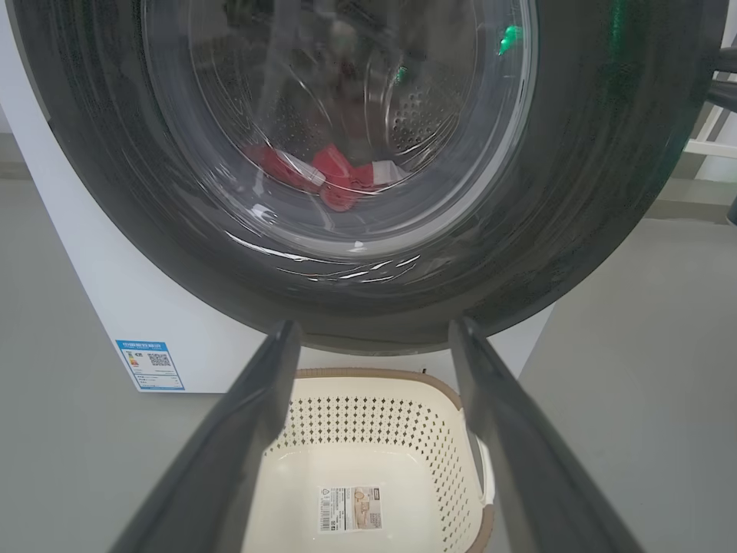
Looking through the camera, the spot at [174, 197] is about 37.2 centimeters away.
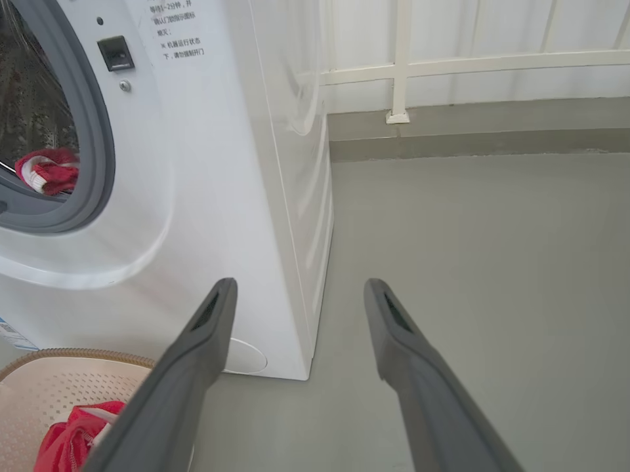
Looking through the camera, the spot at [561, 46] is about 100.7 centimeters away.
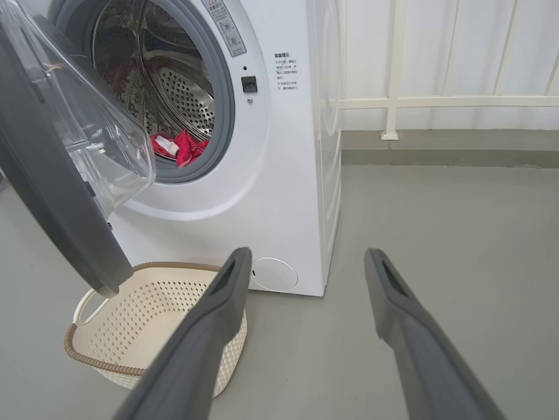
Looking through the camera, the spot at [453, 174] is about 112.1 centimeters away.
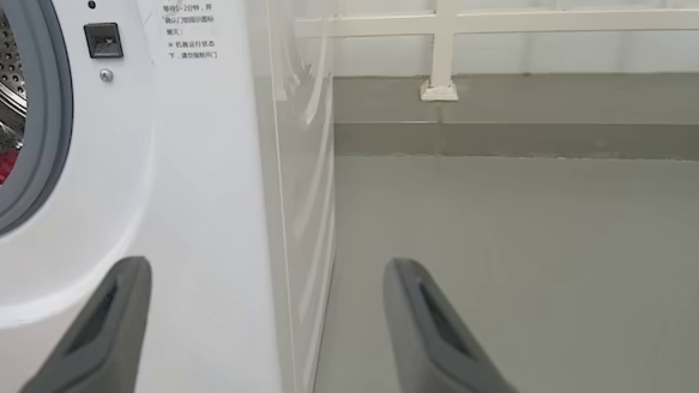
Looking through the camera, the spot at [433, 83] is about 134.4 centimeters away.
